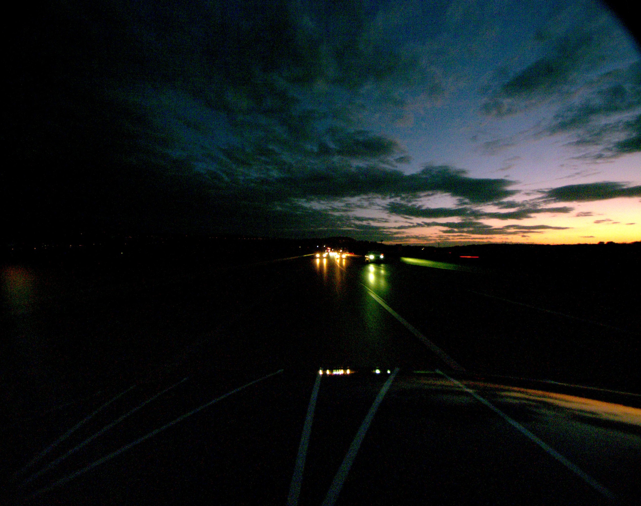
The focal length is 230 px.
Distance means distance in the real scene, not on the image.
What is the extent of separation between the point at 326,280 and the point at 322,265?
533 inches

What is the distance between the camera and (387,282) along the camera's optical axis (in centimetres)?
1173

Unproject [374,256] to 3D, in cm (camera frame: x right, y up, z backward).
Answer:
(777, -21, -3332)

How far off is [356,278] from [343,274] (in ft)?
9.30

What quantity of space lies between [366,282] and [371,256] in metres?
21.8

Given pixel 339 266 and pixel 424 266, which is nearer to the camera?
pixel 424 266

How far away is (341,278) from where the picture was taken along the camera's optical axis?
14166mm

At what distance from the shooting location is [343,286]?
10.8m

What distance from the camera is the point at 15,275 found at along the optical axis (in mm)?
23746

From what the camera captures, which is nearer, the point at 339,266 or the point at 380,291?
the point at 380,291

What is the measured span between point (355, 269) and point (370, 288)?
35.1ft

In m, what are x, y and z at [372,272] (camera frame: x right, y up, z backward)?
(3.95, -1.30, -17.50)

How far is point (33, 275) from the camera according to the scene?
23.8 m

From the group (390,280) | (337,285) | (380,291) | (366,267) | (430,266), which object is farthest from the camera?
(366,267)

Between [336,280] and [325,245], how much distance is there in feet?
168

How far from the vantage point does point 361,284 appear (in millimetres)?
11137

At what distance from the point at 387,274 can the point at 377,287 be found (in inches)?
228

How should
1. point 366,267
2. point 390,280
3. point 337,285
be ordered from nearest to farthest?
point 337,285 → point 390,280 → point 366,267

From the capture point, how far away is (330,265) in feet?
90.1

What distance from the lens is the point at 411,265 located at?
2305 centimetres

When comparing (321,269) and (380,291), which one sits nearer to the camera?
(380,291)

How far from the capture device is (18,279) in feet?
69.8

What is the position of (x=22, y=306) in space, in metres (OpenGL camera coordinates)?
(-7.52, -1.28, -5.65)
